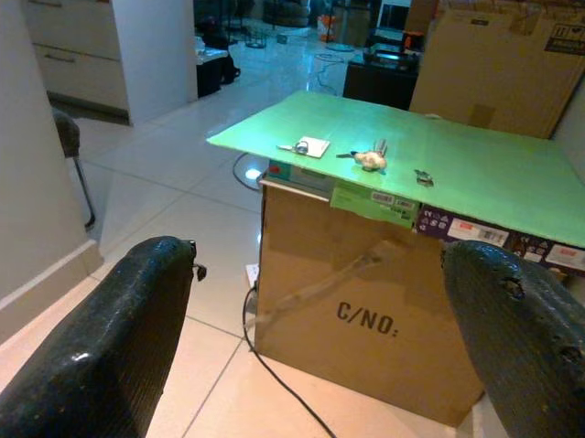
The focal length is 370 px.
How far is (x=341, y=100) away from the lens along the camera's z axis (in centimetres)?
94.1

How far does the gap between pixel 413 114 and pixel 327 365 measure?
0.636m

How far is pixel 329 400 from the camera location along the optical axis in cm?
88.6

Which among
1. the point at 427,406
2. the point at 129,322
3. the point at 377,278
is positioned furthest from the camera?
the point at 427,406

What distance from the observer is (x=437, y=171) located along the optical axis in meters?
0.623

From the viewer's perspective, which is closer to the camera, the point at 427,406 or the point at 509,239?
the point at 509,239

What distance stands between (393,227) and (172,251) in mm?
552

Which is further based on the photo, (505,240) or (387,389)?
(387,389)

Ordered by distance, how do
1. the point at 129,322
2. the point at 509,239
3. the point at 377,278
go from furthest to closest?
1. the point at 377,278
2. the point at 509,239
3. the point at 129,322

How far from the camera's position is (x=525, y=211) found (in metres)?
0.539

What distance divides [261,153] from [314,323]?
404 mm

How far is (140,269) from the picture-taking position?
0.075 m

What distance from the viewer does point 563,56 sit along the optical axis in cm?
75.9

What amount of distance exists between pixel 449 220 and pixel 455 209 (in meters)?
0.018

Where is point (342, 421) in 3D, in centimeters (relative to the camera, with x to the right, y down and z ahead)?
(11.6, 46.2, 85.0)

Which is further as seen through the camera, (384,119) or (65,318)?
(384,119)

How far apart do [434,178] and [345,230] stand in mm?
168

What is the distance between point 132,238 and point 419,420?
1.031m

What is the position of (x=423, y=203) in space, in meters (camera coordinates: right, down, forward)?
(0.186, -0.022, 0.526)

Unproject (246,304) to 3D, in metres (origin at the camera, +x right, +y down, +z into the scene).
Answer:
(-0.132, 0.249, 1.085)

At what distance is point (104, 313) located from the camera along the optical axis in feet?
0.209

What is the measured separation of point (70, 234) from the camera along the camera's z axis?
1.063 meters

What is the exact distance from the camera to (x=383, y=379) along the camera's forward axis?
32.63 inches
